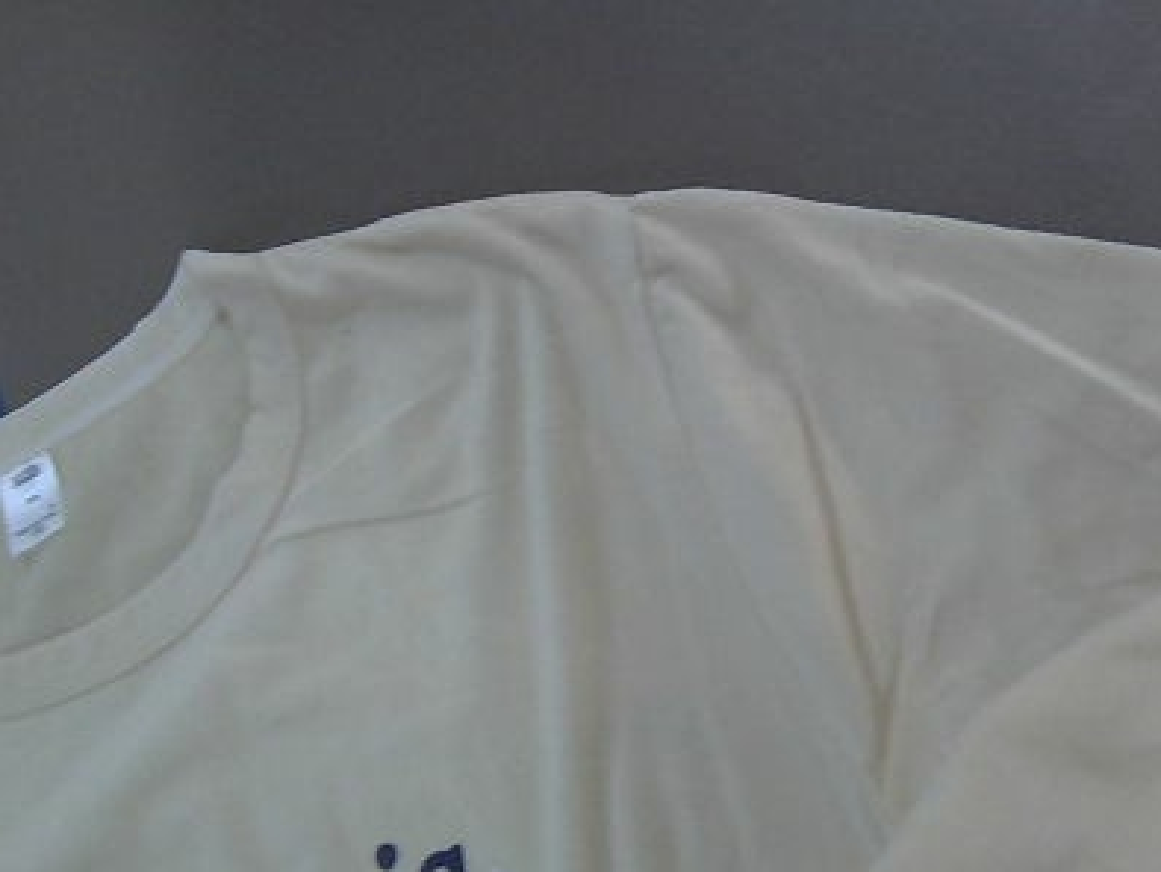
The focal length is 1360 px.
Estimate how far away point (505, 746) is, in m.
0.352
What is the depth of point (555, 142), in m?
0.364
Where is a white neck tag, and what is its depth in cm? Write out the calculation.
Position in the image: (27, 490)
Edges: (23, 464), (38, 542)
Apparent size = √((38 − 23)² + (542 − 464)²) = 79 px
True size ≈ 2.4 cm
Depth = focal length × true size ÷ apparent size = 1360 × 2.4 ÷ 79 = 41.3 cm
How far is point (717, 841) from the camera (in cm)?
33.6
